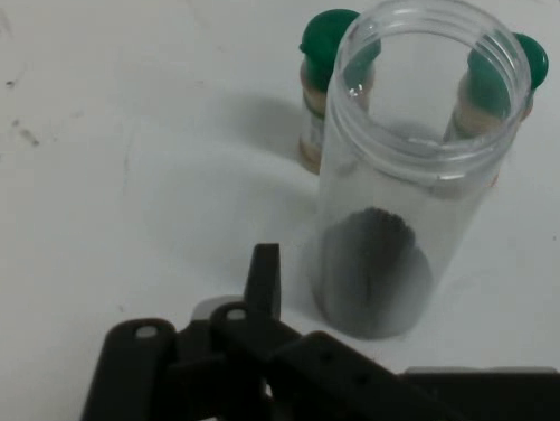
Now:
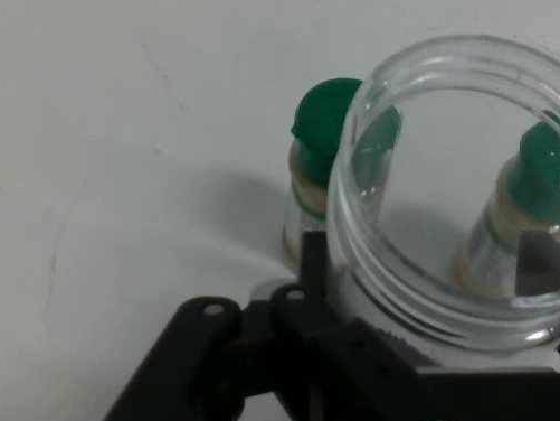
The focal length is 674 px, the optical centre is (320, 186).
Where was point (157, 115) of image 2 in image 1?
[197, 52]
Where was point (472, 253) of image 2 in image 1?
hidden
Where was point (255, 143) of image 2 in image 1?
[276, 74]
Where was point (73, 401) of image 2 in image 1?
[142, 261]
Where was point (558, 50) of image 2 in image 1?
out of view
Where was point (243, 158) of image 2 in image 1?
[267, 85]
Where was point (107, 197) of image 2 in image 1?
[161, 115]
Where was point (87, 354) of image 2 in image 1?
[151, 229]
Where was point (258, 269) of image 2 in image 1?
[280, 169]
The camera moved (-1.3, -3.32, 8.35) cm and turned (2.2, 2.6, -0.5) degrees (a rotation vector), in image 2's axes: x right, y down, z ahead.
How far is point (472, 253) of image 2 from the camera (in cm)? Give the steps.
Same point in image 1: hidden, so can't triangulate
Estimated depth ≈ 29.2 cm
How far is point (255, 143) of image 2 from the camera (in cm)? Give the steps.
Same point in image 1: (276, 74)
Lens distortion: small
With the camera's turn undone = (276, 74) rotated by (-2.2, -2.6, 0.5) degrees = (246, 100)
Disparity in y = 100 − 143 = -43 px
Pixels from centre = 100 − 186 = -86 px
Depth = (focal length × move down − pixels from centre × move ahead) ÷ disparity = (674 × (-3.32) − (-86) × 8.35) ÷ (-43) = (-2237.68 − (-718.1)) ÷ (-43) = -1519.58 ÷ (-43) = 35.3 cm
